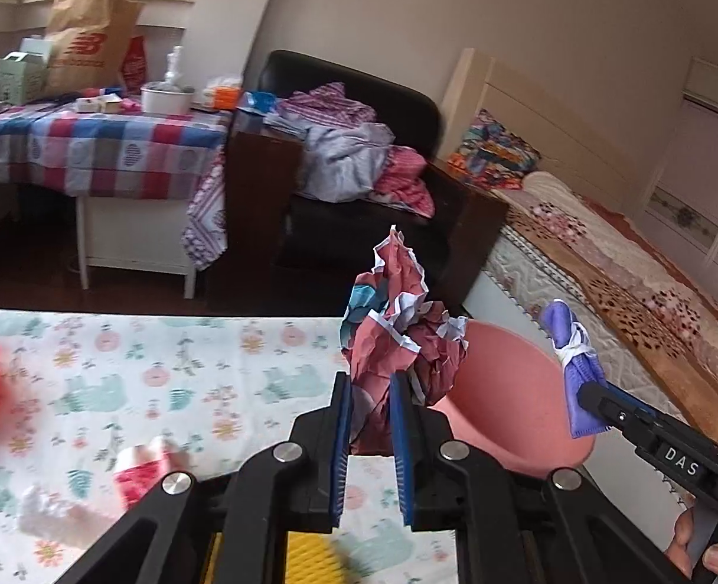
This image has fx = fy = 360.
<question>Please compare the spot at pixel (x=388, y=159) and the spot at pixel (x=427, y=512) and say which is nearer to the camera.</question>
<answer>the spot at pixel (x=427, y=512)</answer>
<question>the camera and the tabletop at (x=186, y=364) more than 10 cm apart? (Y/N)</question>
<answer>Y</answer>
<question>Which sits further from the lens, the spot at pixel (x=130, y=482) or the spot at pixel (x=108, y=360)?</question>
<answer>the spot at pixel (x=108, y=360)</answer>
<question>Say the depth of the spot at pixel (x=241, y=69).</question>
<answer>about 116.8 cm</answer>
